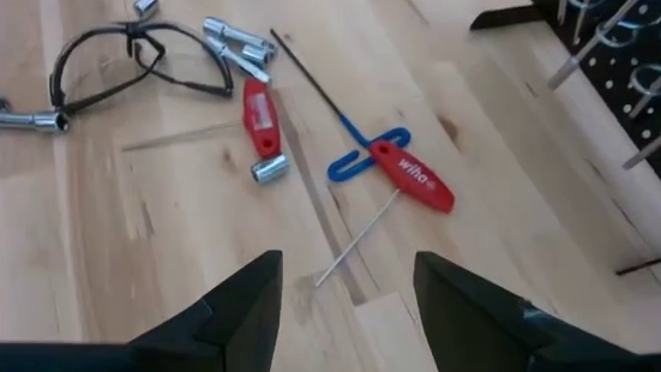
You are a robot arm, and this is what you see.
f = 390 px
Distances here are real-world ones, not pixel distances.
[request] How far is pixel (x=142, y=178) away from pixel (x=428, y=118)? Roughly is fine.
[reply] 9 inches.
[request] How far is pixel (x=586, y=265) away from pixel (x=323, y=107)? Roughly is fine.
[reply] 9 inches.
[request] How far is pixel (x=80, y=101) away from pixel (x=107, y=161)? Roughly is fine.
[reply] 2 inches.
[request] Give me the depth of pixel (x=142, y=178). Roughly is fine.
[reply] 11 inches.
